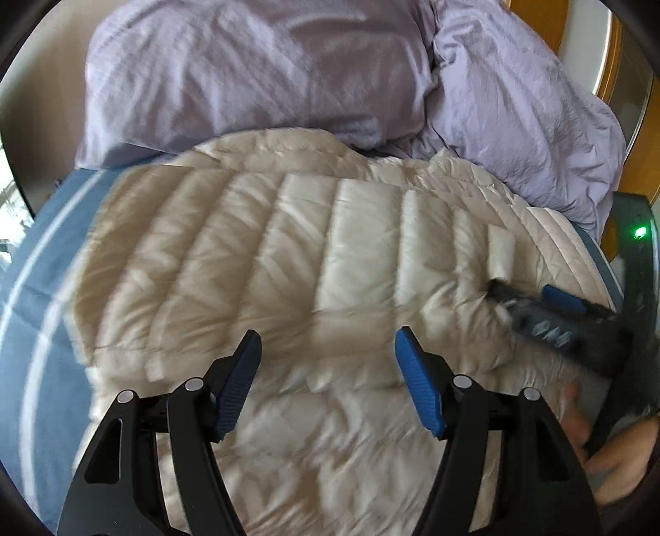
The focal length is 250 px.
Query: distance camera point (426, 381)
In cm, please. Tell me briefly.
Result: Somewhere near 7.8 cm.
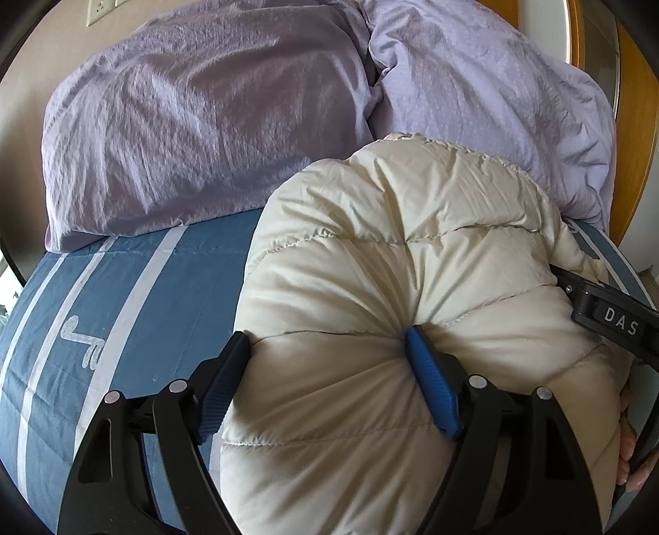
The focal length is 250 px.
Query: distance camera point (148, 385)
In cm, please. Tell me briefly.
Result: Somewhere near 13.0 cm.
